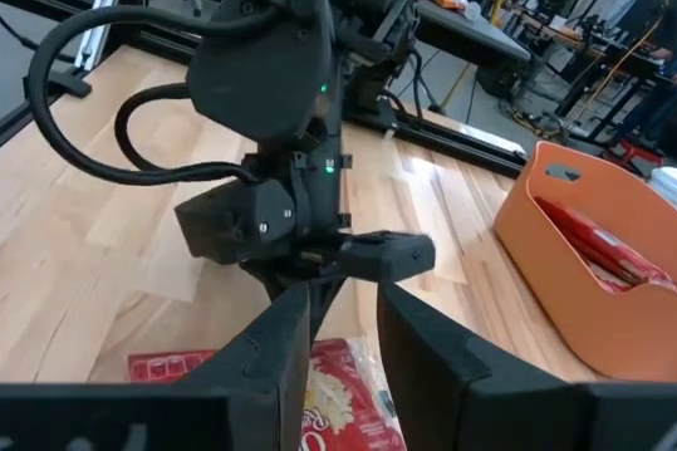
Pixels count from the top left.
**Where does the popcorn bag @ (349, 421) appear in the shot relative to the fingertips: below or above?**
The popcorn bag @ (349, 421) appears below the fingertips in the shot.

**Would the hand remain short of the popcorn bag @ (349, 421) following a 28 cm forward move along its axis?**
no

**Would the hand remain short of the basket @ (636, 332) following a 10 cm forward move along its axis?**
yes

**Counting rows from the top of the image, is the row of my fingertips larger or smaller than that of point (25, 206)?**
The row number is larger for the fingertips.

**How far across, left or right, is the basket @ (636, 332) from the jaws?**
Maybe 0.280 m to the right.

